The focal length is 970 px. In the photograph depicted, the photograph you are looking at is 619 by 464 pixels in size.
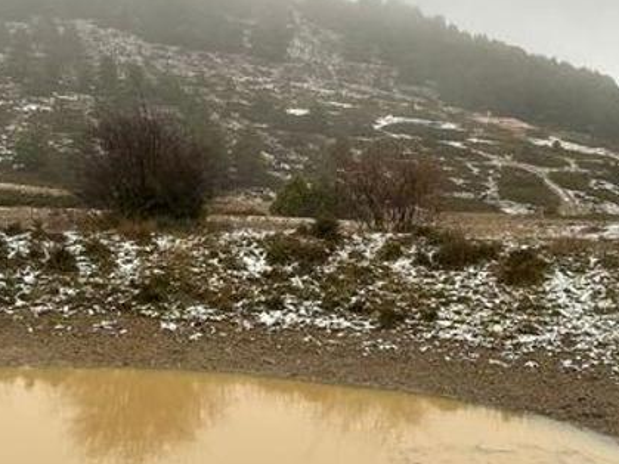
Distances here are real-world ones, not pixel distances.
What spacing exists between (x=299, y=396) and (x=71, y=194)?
103 ft

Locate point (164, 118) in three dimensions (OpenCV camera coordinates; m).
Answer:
(-5.54, -4.32, 36.78)

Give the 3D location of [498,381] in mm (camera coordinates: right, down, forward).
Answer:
(3487, 2766, 18060)

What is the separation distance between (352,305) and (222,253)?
4.10m

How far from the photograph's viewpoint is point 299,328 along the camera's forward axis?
20.8 metres

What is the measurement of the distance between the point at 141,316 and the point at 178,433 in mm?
6719

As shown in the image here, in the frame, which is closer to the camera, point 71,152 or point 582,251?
point 582,251

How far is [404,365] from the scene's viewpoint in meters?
19.0

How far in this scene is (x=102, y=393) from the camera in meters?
16.7

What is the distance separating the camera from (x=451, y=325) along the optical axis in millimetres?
20811

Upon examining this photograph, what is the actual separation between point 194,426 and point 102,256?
9.53 m

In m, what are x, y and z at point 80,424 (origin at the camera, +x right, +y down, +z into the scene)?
(-3.53, 2.97, 14.92)

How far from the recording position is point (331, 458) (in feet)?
45.4

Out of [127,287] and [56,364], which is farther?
[127,287]

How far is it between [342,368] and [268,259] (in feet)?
19.1

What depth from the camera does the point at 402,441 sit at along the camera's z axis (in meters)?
14.9

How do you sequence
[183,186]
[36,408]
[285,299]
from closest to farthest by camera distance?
[36,408], [285,299], [183,186]

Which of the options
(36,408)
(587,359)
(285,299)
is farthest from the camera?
(285,299)

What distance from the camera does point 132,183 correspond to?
28.8 m

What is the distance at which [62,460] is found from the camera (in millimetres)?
13160

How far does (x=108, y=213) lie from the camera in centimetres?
2788

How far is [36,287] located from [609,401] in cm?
1263

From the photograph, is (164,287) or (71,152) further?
(71,152)
